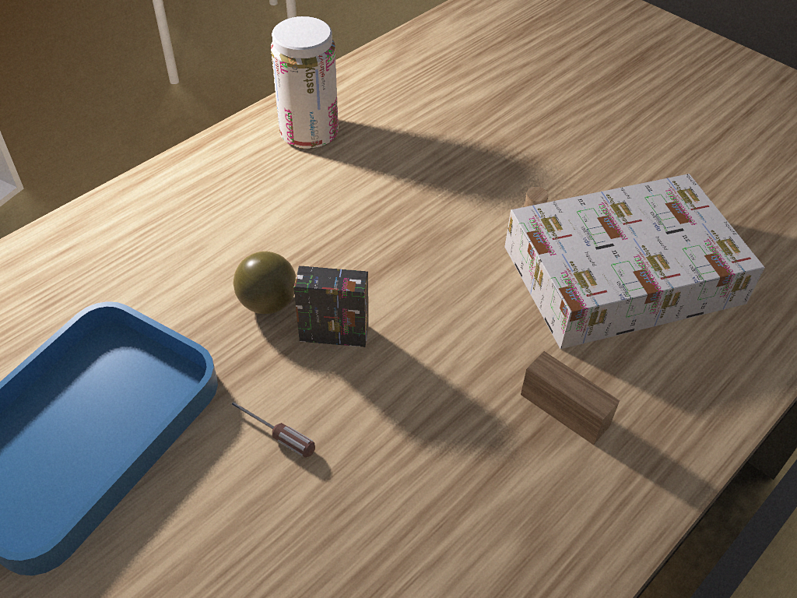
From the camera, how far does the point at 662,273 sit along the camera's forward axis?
0.883 m

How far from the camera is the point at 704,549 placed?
164.2 cm

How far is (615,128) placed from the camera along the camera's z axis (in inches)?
44.90

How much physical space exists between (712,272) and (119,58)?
7.521 ft

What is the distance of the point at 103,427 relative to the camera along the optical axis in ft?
2.667

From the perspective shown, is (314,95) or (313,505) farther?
(314,95)

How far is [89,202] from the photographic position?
102.3 cm

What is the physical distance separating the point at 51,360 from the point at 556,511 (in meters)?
0.517

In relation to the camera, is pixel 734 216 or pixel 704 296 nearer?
pixel 704 296

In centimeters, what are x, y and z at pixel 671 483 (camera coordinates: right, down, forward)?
(25.4, 17.2, 79.0)

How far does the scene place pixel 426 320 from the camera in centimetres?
91.3

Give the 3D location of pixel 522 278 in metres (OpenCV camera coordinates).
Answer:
(0.140, -0.023, 0.953)

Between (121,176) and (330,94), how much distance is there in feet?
0.916

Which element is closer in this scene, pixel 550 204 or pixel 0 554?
pixel 0 554

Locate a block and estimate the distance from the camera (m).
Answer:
[569,397], 0.798 m

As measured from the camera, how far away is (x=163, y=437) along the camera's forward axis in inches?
31.00

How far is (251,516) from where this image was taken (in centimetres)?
75.9

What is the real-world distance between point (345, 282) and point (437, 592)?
30.1 centimetres
